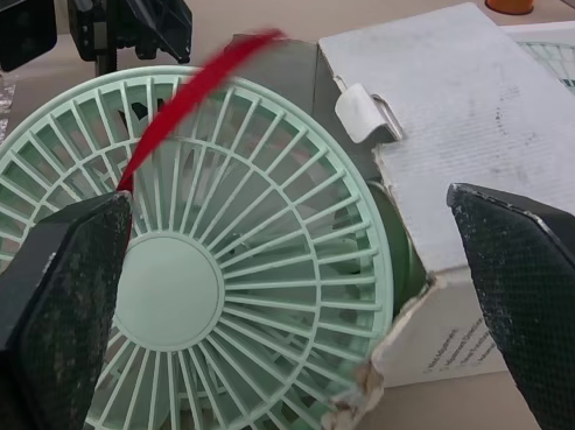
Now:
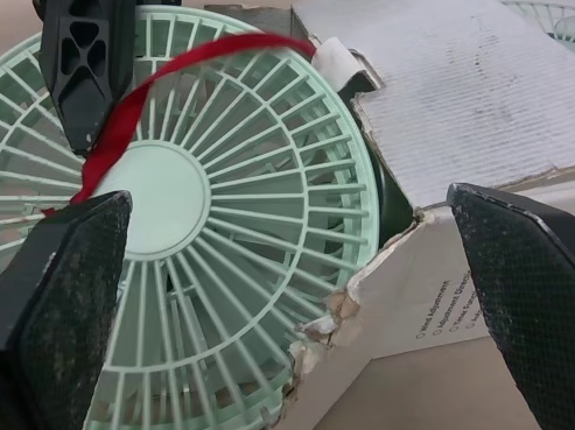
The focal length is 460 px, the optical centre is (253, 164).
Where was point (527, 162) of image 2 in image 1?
hidden
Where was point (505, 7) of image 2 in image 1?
[529, 53]
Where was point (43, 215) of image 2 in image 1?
hidden
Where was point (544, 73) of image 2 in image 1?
[562, 131]
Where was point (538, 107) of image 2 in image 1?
[554, 168]
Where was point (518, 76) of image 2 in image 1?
[537, 132]
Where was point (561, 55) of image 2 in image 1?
out of view
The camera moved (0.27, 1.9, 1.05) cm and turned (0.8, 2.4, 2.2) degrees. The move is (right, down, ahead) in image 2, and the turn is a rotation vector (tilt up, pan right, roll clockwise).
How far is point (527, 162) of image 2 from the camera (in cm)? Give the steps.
Same point in image 1: hidden, so can't triangulate
Depth by eye ~ 13.3 cm
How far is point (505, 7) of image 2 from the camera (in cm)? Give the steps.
Same point in image 1: (529, 53)
Lens distortion: small
Corrected for the turn = (529, 53) rotated by (-0.8, -2.4, -2.2) degrees = (498, 52)
Disparity in y = 52 - 7 = 45 px
Pixels from centre = 52 - 164 = -112 px
Depth = (focal length * move down - pixels from centre * move ahead) / disparity = (460 * 1.9 - (-112) * 1.05) / 45 = (874 - (-117.6)) / 45 = 991.6 / 45 = 22.0 cm
